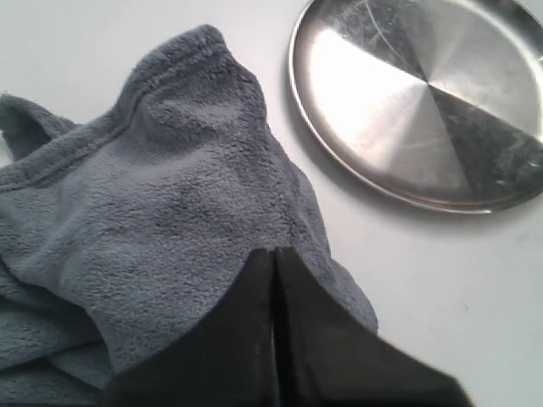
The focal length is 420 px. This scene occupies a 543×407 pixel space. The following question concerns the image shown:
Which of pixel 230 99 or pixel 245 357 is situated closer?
pixel 245 357

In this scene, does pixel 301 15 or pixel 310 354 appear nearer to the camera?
pixel 310 354

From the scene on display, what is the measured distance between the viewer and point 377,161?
0.337 meters

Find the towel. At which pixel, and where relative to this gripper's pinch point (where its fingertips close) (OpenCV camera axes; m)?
(170,186), offset (-0.050, -0.031, 0.084)

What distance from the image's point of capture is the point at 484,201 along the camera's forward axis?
0.330 metres

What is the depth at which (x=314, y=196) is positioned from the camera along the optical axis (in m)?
0.244

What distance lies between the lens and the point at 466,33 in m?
0.398

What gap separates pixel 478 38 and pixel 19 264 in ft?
1.372

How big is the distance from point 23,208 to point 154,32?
0.188 metres

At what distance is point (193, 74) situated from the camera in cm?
22.7

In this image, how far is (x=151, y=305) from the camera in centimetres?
18.9

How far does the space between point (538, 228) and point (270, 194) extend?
25.4cm

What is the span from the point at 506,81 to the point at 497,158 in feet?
0.270

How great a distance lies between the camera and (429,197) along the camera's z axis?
12.88 inches

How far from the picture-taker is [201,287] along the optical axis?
0.190m

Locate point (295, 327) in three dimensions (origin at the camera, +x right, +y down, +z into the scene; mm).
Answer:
(5, 26, 76)

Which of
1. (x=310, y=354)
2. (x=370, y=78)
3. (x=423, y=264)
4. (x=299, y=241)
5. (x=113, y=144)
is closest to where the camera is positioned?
(x=310, y=354)

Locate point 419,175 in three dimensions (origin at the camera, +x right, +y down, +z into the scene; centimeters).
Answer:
(12.0, -0.7, 33.7)
